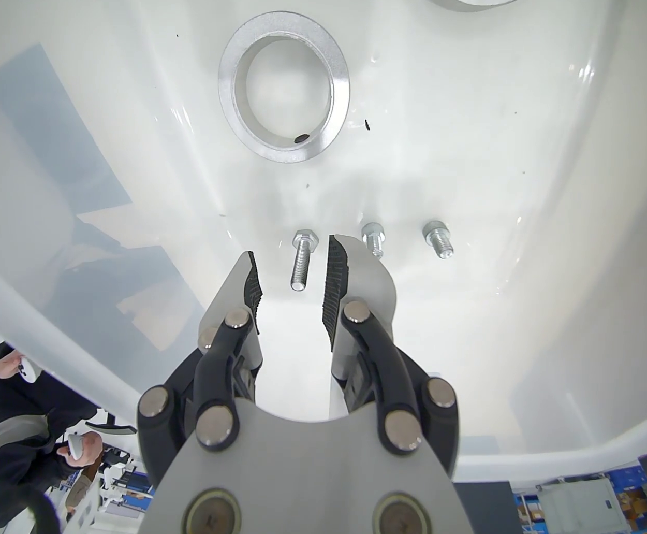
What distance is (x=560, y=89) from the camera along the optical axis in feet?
0.297

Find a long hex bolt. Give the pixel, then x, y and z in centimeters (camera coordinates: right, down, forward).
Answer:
(302, 259), at (-1.3, -0.4, 13.8)

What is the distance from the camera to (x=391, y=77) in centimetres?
9.3

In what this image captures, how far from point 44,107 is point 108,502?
5.877m

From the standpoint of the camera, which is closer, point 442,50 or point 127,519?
point 442,50

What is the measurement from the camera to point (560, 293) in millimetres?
166

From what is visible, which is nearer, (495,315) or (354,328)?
(354,328)

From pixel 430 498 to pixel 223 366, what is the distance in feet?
0.190

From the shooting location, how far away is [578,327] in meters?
0.184

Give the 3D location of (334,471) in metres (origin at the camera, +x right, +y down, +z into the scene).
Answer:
(0.002, 0.043, 0.052)

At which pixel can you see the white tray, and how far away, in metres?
(511,149), 0.108 metres

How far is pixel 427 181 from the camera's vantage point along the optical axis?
0.395ft

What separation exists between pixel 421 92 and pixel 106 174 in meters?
0.163

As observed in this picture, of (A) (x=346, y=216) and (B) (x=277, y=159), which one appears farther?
(A) (x=346, y=216)

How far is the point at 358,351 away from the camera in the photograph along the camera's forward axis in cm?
8.0

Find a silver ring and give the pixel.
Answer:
(284, 87)

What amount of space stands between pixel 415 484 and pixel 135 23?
170mm

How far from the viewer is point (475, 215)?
0.430 feet

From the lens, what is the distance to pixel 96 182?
0.130 m

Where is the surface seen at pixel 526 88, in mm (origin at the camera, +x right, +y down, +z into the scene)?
(81, -71, 92)
